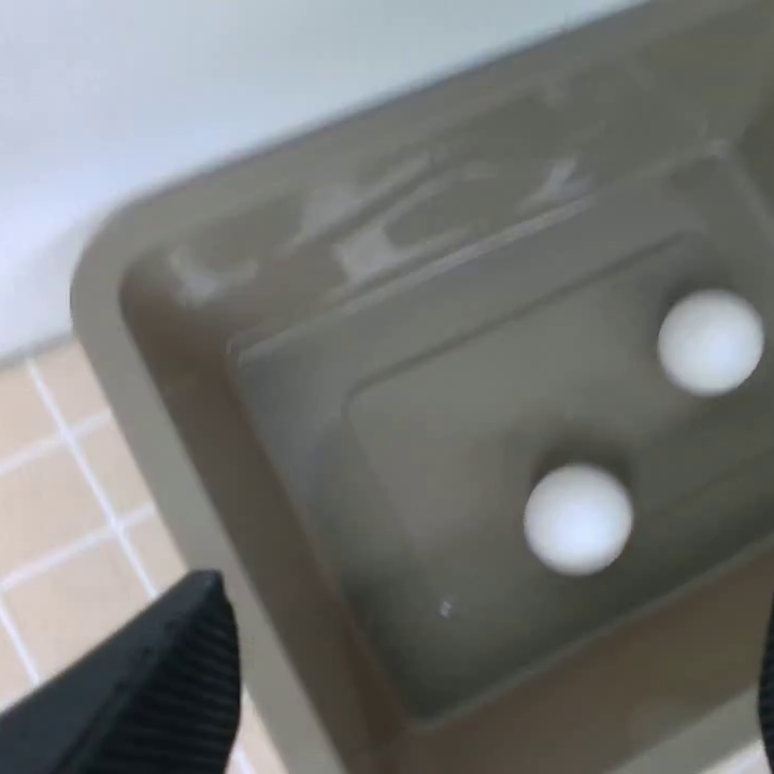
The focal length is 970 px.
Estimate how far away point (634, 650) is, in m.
0.346
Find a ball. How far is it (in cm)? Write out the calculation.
Pixel: (581, 501)
Edge pixels: (578, 464), (578, 575)
Size in the image = 575 − 464 = 111 px
Actual size ≈ 4.0 cm
Distance = focal length × actual size ÷ size in the image = 970 × 4.0 ÷ 111 = 35.0 cm
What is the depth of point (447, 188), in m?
0.353
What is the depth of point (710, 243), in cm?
41.1
